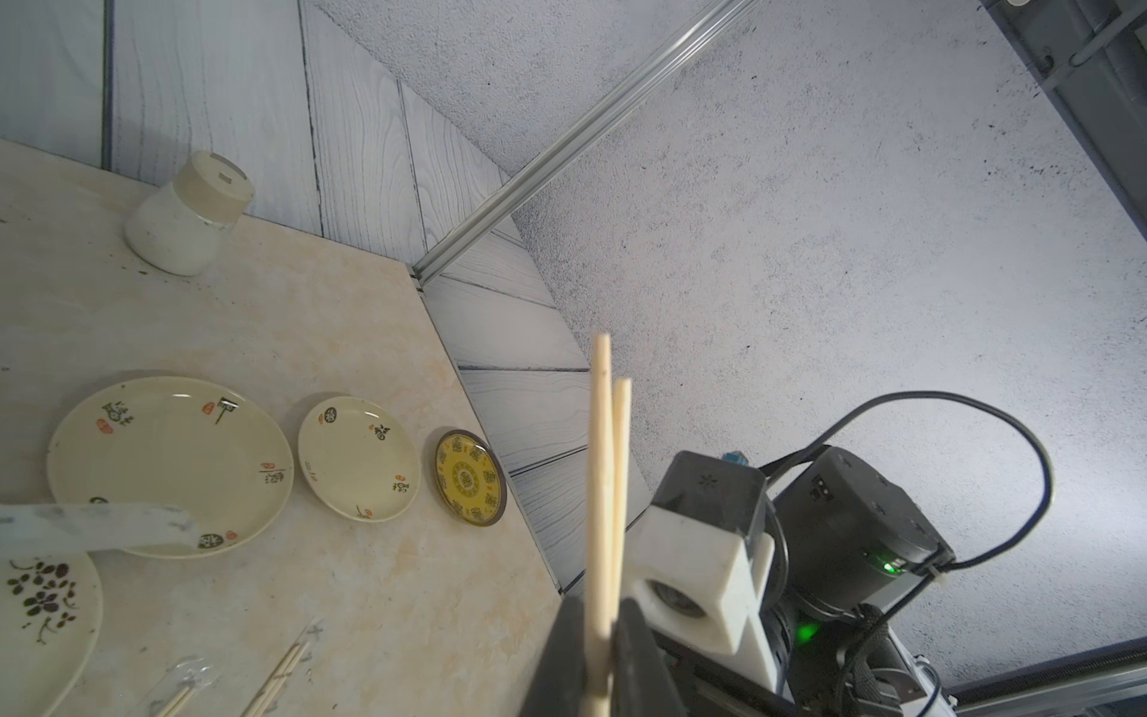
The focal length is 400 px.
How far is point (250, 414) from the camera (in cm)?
39.2
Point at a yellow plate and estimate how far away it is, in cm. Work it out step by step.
Position in the image: (472, 481)
Opposite edges: (443, 436), (496, 521)
Apparent size = √((496 − 443)² + (521 − 436)²) = 100 px
Actual size ≈ 14.9 cm
Distance = focal length × actual size ÷ apparent size = 400 × 14.9 ÷ 100 = 59.6 cm
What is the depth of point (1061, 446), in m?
0.54
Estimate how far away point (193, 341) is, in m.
0.39
